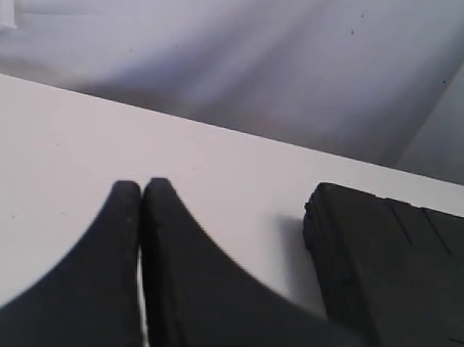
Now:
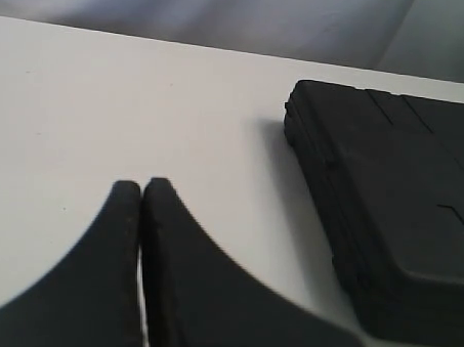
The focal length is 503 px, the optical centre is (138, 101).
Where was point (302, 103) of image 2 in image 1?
[322, 209]
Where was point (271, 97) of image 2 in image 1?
[292, 194]
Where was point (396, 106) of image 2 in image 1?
[416, 221]
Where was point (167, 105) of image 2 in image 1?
[189, 193]
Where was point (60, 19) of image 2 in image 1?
[91, 87]
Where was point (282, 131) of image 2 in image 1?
[300, 231]
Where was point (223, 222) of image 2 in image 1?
hidden
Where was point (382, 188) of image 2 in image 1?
[396, 315]
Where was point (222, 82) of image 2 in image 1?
[244, 171]
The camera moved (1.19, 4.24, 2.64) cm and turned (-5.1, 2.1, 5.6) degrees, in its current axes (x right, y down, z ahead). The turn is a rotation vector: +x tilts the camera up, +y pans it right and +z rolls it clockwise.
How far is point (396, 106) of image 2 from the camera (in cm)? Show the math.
In image 1: (416, 221)
Lens distortion: small
With the camera's turn undone = (416, 221) rotated by (5.1, -2.1, -5.6) degrees = (396, 147)
Disparity in y = 147 - 106 = 41 px
Pixels from centre = 147 - 101 = 46 px
Depth = (focal length · move down - pixels from centre · move ahead) / disparity = (503 · 4.24 - 46 · 2.64) / 41 = (2132.72 - 121.44) / 41 = 2011.28 / 41 = 49.1 cm
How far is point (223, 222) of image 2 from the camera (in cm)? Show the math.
In image 1: hidden, so can't triangulate
Estimated depth ≈ 40.4 cm
